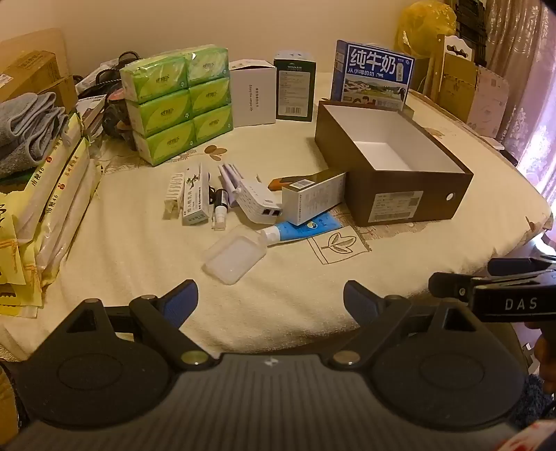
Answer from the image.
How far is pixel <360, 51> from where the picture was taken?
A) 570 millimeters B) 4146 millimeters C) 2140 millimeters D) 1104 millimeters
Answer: A
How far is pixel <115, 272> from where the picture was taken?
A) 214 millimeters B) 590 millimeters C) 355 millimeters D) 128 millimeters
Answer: C
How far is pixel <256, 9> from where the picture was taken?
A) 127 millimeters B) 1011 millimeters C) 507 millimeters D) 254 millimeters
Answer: B
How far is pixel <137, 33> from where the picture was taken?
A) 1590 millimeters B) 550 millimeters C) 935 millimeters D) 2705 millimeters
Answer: C
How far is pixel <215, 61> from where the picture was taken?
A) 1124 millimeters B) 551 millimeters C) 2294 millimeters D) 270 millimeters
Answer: B
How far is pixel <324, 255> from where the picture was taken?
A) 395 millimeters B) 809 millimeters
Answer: A
